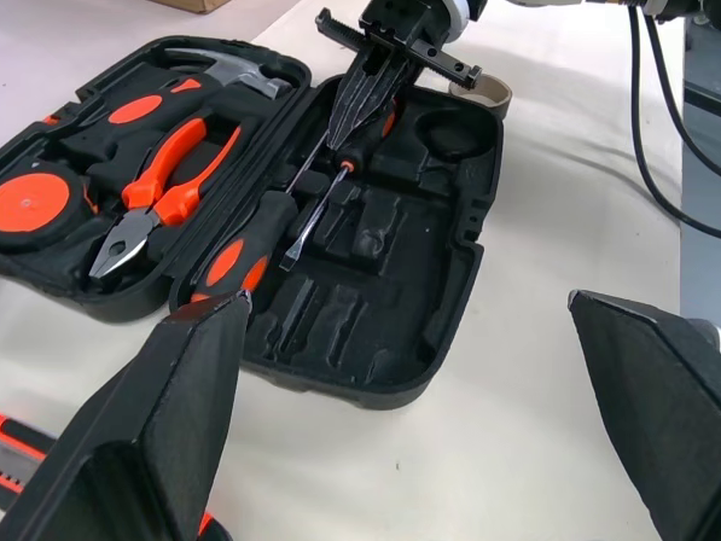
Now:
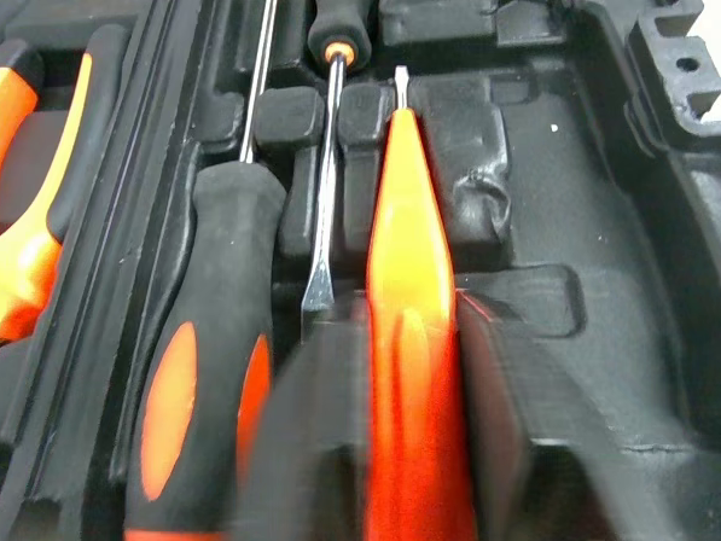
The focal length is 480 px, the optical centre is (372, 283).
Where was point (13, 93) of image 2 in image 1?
[198, 130]
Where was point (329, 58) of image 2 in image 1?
[341, 166]
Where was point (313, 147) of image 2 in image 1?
[317, 199]
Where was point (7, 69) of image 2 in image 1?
[201, 119]
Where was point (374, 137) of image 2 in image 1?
[343, 203]
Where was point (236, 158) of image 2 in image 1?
[284, 191]
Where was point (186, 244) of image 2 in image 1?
[251, 214]
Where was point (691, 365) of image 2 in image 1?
[425, 328]
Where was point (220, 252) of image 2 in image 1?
[263, 222]
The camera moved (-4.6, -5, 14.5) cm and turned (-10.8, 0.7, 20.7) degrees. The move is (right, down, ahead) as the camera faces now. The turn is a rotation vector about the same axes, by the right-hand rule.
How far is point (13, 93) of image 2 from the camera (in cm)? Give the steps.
Match in image 1: (198, 130)
Lens distortion: small
With the camera's turn undone = (198, 130) rotated by (10.8, -0.7, -20.7) degrees = (116, 105)
Disparity in x = 116 − 13 = 103 px
Pixels from centre = 116 − 372 = -256 px
Depth = (focal length × move right − pixels from centre × move ahead) / disparity = (480 × (-4.6) − (-256) × 14.5) / 103 = (-2208 − (-3712)) / 103 = 1504 / 103 = 14.6 cm
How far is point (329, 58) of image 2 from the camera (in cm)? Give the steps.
Match in image 1: (341, 166)
Lens distortion: small
With the camera's turn undone = (341, 166) rotated by (10.8, -0.7, -20.7) degrees = (274, 88)
Disparity in x = 274 − 329 = -55 px
Pixels from centre = 274 − 372 = -98 px
Depth = (focal length × move right − pixels from centre × move ahead) / disparity = (480 × (-4.6) − (-98) × 14.5) / (-55) = (-2208 − (-1421)) / (-55) = -787 / (-55) = 14.3 cm
